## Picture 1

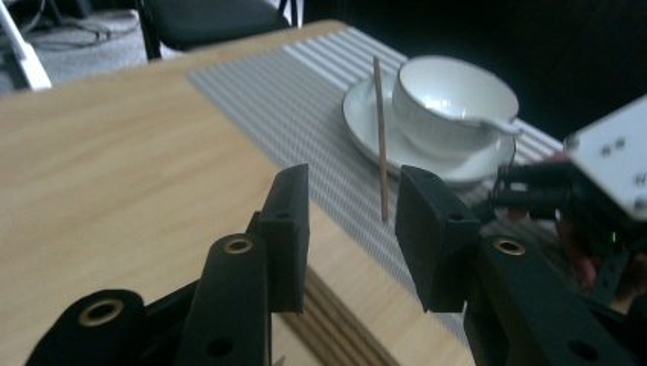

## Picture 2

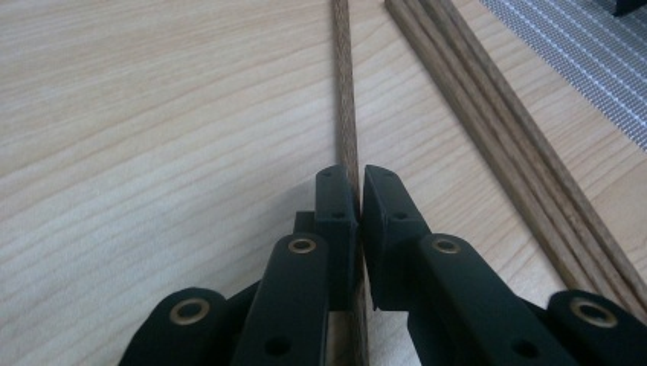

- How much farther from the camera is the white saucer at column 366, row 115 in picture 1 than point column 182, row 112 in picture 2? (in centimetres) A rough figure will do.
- 25cm.
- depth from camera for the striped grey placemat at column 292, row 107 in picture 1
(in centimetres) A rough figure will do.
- Roughly 38cm.
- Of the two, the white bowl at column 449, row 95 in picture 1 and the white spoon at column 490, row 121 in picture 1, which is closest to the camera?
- The white spoon.
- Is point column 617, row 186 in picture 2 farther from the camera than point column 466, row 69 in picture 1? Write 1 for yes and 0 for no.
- 0
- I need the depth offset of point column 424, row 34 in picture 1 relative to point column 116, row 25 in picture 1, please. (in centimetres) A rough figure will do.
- Roughly -48cm.
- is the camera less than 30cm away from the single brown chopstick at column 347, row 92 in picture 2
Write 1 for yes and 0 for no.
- 1
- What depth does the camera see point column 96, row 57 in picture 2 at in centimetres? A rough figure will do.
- Roughly 13cm.
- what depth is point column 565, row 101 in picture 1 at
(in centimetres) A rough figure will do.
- Roughly 102cm.
